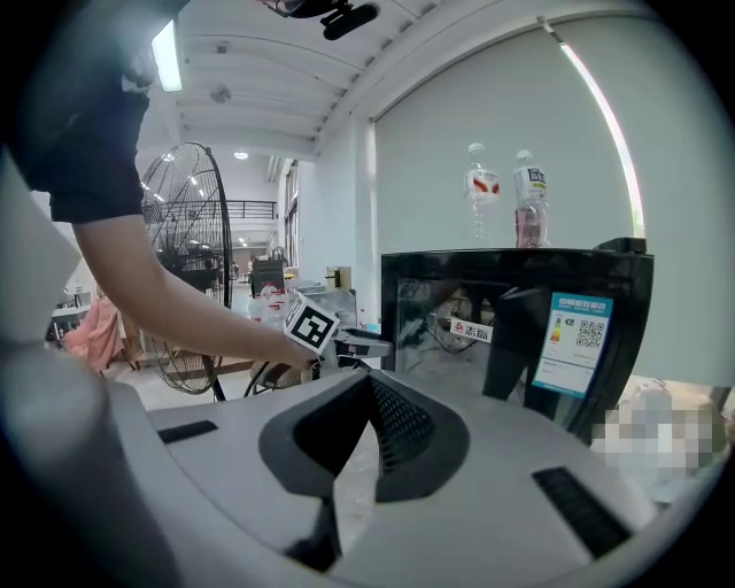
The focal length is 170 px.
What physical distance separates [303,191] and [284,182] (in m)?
3.769

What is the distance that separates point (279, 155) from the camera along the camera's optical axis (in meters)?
2.019

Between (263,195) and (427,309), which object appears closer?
(427,309)

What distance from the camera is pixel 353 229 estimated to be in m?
1.550

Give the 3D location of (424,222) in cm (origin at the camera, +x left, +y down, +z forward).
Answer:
(-38.3, -46.5, 116.6)

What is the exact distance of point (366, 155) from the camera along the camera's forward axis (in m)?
1.472

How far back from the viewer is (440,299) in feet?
0.827

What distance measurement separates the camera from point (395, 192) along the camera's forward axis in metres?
1.361

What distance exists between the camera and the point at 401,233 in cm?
136.1

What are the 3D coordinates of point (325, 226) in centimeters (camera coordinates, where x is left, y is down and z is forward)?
(57.0, -77.1, 210.4)

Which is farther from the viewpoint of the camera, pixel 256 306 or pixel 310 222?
pixel 310 222

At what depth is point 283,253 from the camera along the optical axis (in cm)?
534.2

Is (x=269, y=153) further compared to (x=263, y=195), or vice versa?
(x=263, y=195)

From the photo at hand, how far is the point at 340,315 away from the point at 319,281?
110.5 cm

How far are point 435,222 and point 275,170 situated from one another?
7.322 metres

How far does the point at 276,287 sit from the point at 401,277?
2.707 m

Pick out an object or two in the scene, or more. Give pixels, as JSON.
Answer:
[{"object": "fridge", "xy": [518, 309]}]

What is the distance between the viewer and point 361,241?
61.08 inches
